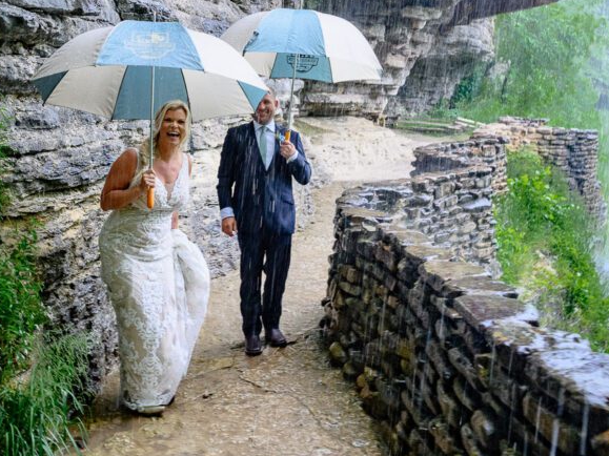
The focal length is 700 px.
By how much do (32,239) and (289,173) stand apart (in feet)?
6.20

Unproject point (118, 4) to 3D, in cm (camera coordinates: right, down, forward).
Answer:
(-151, -181, 552)

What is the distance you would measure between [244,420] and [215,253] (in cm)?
341

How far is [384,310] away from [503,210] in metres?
8.78

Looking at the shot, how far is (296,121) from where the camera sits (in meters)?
15.5

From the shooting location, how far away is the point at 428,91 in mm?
23306

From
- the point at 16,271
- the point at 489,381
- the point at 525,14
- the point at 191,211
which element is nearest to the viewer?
the point at 489,381

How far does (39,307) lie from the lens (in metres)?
3.90

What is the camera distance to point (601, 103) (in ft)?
176

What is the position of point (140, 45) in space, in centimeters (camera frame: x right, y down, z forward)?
(-84, -94, 352)

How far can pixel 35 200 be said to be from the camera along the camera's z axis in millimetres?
4292

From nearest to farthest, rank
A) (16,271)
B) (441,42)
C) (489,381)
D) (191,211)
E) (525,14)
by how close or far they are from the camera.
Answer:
(489,381)
(16,271)
(191,211)
(441,42)
(525,14)

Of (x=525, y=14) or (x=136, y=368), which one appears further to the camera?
(x=525, y=14)

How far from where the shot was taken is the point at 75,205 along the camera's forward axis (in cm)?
470

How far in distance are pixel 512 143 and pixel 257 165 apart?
14.1m

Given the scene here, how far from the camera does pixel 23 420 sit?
11.4 ft

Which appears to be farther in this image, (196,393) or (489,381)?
(196,393)

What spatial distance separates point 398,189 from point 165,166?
4.22m

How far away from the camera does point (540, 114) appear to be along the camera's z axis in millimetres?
28529

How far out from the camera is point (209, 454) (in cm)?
411

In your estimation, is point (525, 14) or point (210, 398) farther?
point (525, 14)

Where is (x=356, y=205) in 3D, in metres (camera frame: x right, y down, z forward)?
(0.51, -0.23, 7.15)

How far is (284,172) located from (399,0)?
12.0 meters
